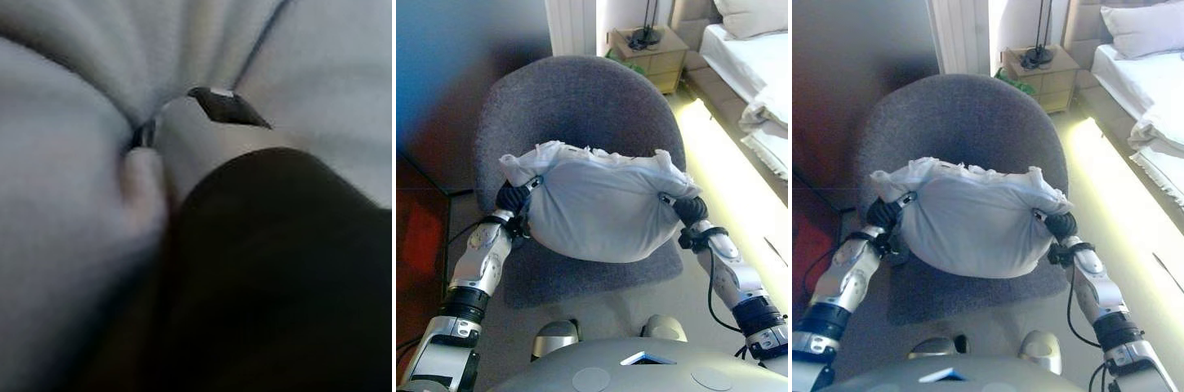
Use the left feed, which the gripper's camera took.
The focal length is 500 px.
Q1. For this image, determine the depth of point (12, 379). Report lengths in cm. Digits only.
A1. 6.0

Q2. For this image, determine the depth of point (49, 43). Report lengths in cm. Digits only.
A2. 7.4

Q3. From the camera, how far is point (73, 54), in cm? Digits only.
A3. 7.7

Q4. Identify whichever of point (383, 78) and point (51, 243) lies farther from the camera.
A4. point (383, 78)

